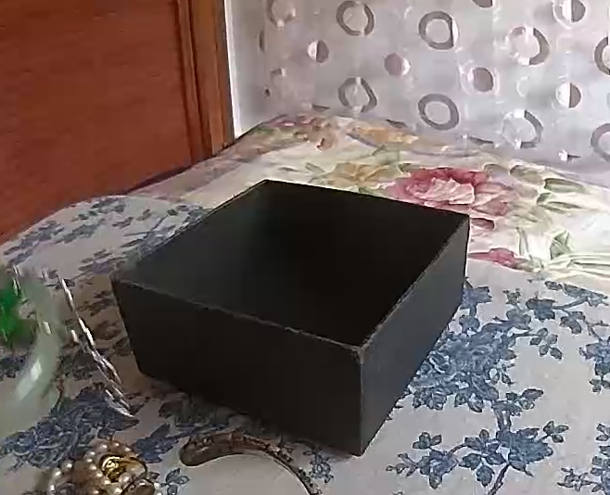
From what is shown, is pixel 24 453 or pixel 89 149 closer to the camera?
pixel 24 453

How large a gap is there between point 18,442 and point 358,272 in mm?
201

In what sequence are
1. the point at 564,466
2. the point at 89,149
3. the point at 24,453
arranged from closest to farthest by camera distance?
the point at 564,466
the point at 24,453
the point at 89,149

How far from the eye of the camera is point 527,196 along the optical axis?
1189 mm

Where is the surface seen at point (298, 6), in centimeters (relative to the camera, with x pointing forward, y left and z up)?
(218.0, 3.1, 98.6)

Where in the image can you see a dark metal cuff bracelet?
(253, 444)

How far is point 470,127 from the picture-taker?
2.09 metres

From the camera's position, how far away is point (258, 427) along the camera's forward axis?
0.24 m

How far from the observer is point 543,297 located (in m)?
0.32

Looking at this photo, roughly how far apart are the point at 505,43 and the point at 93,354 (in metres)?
1.97

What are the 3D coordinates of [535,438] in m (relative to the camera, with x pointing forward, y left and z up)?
(0.220, -0.099, -0.078)

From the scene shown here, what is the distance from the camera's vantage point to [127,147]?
1272 millimetres

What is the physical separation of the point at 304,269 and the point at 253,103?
7.339 ft

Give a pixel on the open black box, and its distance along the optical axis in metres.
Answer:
[295, 303], 0.325 metres

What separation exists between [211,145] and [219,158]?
191 millimetres

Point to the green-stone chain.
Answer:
[12,312]

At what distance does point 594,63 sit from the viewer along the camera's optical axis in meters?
1.77

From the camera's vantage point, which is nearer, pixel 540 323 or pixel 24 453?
pixel 24 453

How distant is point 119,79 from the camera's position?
1208 millimetres

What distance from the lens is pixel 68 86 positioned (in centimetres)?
108.1
